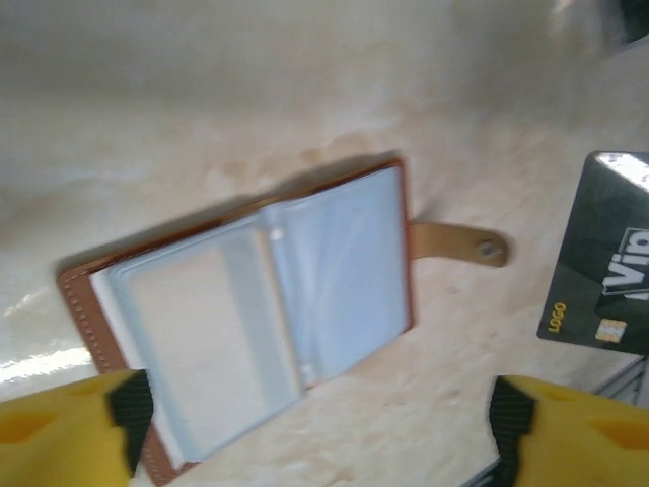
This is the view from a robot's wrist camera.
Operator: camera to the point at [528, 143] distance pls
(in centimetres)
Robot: 27.0 cm
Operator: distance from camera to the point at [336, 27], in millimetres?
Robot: 165 mm
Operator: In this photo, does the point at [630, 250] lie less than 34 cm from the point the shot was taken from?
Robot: yes
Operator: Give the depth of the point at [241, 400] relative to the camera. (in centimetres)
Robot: 17.3 cm
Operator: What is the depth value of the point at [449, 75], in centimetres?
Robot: 21.1 cm
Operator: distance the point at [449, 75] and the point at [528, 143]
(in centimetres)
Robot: 9.7 cm
